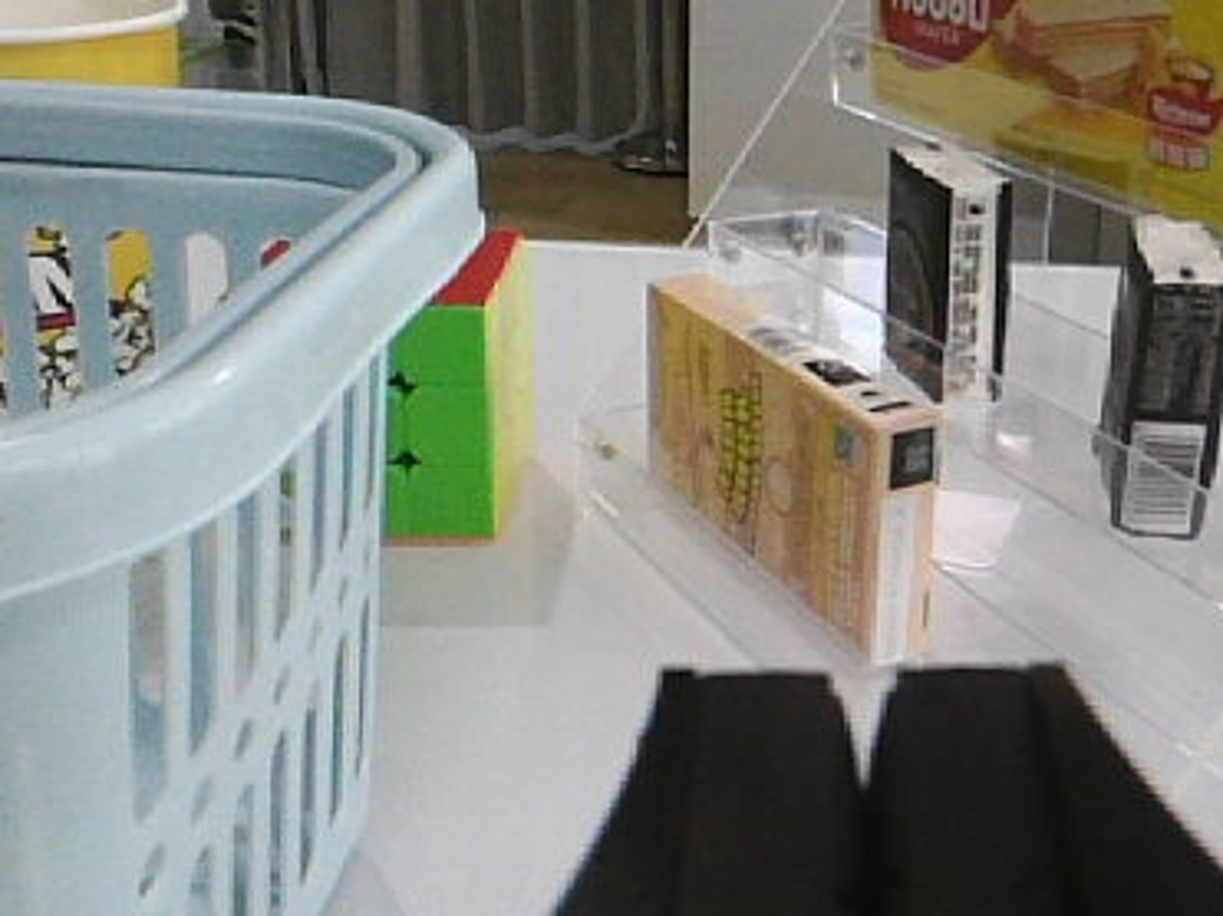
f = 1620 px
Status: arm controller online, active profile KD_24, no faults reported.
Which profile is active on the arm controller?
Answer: KD_24
Give me a length estimate for the object located at <947, 268>. No need to be exact.
Answer: Approx. 8 centimeters.
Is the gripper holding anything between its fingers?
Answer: No, nothing is held between its fingers.
In this picture, how far from the camera is the object located at <947, 268>? No need to be exact.
Answer: Approx. 50 centimeters.
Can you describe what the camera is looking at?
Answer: A light blue plastic basket fills the left side, with a green, red and yellow puzzle cube just beyond it. On the right, a clear stand holds a tan box, two dark boxes and a yellow package with a picture of wafers. The black tips of a gripper show at the bottom, and there is a grey curtain in the background.
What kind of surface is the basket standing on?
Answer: It is standing on a smooth white surface.
